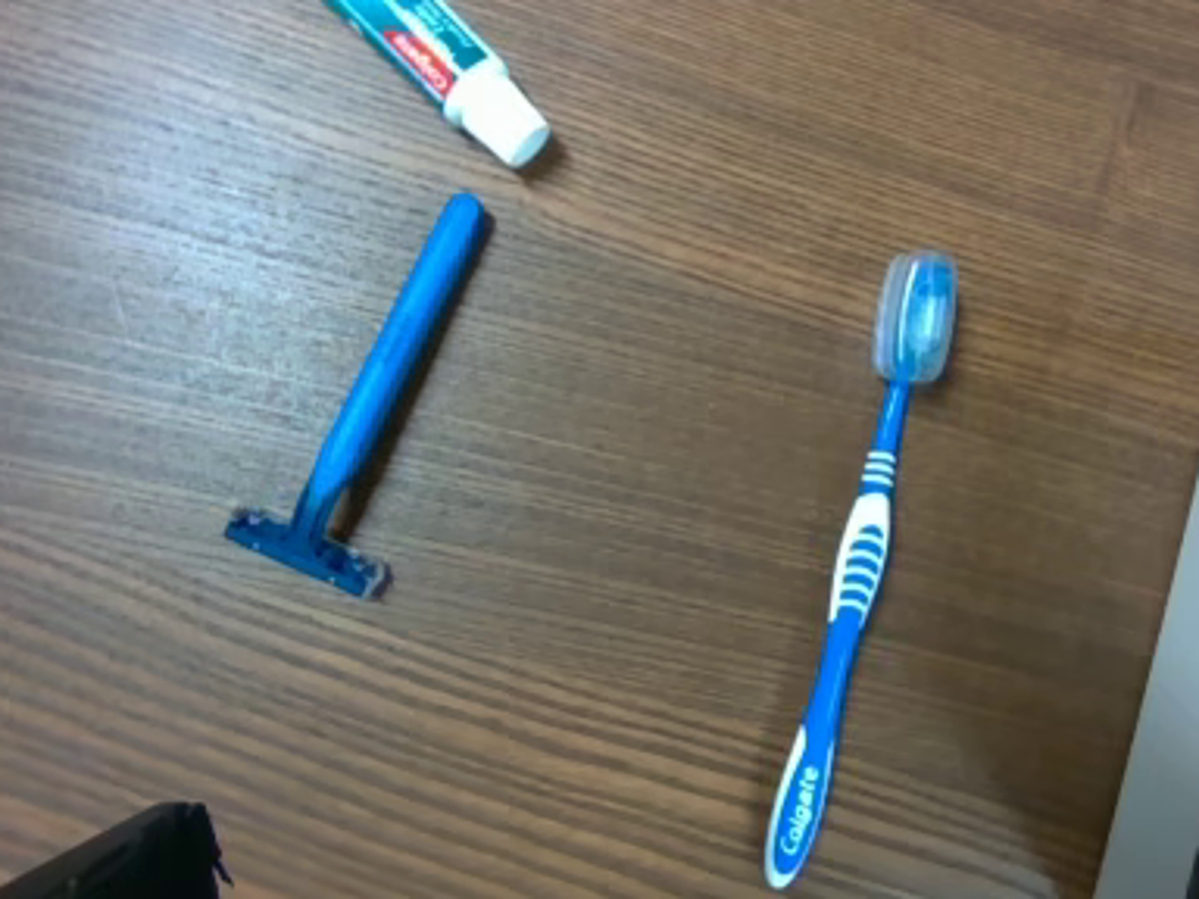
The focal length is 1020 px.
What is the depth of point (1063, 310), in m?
0.303
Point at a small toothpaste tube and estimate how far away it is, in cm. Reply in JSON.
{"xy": [469, 85], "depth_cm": 26.7}
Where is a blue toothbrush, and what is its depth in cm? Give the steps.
Pixel: (919, 288)
Edge pixels: (797, 876), (930, 253)
Span in the image = √((930 - 797)² + (876 - 253)²) = 637 px
Physical span ≈ 18.2 cm
Depth = focal length · physical span / span in the image = 1020 · 18.2 / 637 = 29.1 cm
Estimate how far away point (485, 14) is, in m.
0.287
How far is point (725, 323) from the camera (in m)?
0.294
